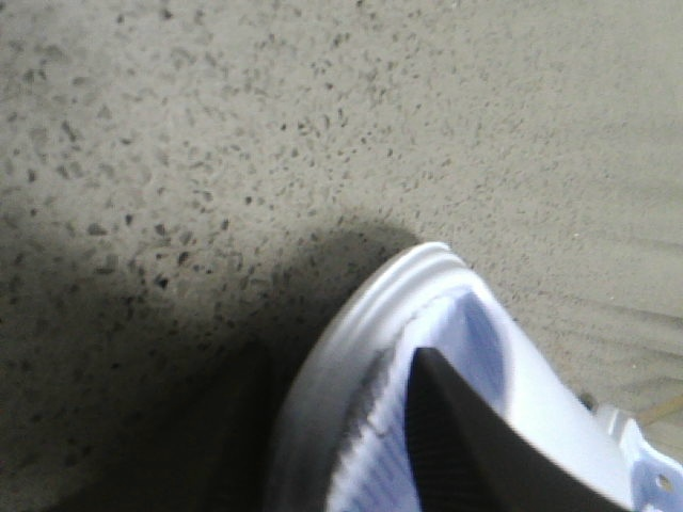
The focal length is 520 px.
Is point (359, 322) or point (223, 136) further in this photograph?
point (359, 322)

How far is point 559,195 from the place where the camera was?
0.259 meters

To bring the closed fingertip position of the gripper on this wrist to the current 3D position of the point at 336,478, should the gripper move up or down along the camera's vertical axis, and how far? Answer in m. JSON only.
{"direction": "down", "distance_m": 0.022}

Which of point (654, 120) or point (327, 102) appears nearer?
point (327, 102)

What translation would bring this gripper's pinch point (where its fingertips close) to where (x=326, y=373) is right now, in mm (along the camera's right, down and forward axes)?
(-3, 0, 10)

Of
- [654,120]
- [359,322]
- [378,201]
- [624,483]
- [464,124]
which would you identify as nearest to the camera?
[359,322]

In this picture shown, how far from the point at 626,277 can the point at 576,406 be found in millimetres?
199

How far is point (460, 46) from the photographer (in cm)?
17.7

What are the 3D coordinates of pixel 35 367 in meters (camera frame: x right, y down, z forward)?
(-0.052, 0.022, 0.090)

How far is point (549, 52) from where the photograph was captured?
0.230m

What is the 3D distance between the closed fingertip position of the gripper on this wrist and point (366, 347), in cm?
1.7

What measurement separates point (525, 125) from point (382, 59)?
3.86 inches

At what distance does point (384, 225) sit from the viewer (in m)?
0.158

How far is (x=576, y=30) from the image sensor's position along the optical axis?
0.250 m

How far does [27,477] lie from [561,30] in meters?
0.250

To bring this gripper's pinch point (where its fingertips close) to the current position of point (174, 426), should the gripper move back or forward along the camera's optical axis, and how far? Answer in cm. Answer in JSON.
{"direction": "back", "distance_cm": 3.7}

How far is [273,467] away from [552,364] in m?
0.202

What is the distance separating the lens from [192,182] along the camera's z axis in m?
0.108

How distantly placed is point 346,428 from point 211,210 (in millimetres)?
58

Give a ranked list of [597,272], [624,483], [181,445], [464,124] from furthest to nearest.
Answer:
[597,272], [624,483], [464,124], [181,445]

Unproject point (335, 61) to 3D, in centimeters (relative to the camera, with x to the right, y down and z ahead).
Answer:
(-0.2, -4.4, 13.5)

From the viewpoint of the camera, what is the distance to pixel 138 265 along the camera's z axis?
101 mm

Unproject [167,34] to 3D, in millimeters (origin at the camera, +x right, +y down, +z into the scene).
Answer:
(-33, -38, 101)

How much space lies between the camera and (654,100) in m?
0.369

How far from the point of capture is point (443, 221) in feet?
0.596

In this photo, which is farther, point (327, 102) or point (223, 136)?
point (327, 102)

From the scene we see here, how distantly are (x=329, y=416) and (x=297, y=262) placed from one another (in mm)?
37
